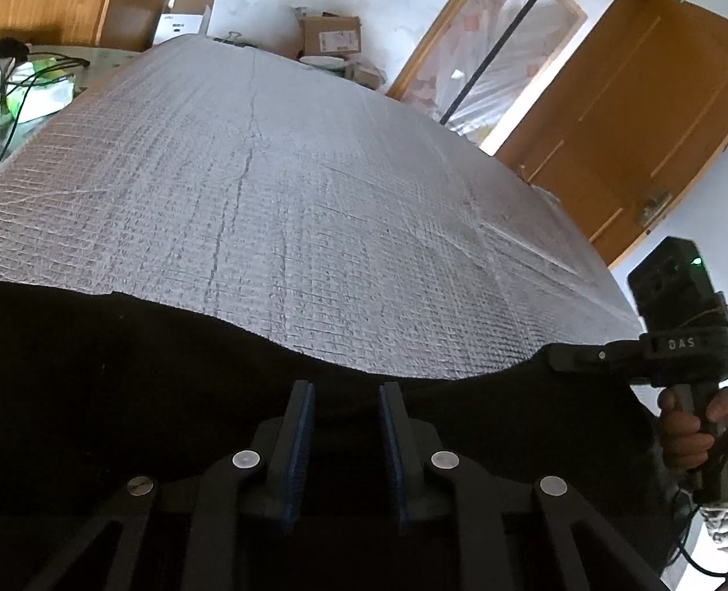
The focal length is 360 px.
Which one is closer up, the point at x=411, y=329 or the black garment at x=82, y=399?
Answer: The black garment at x=82, y=399.
please estimate depth for the silver quilted mat at x=266, y=204
Answer: Around 19.7 centimeters.
How far away does the point at x=608, y=186 sit from the point where this was shot?
Answer: Around 118.7 centimeters.
closer to camera: the point at x=408, y=338 or the point at x=416, y=126?
Answer: The point at x=408, y=338.
For this image, determine the depth of the point at x=368, y=85.
Answer: Around 107.9 centimeters.
What's the length of the vector from the silver quilted mat at x=266, y=204 to the point at x=499, y=359?
Answer: Around 17.3 centimeters.
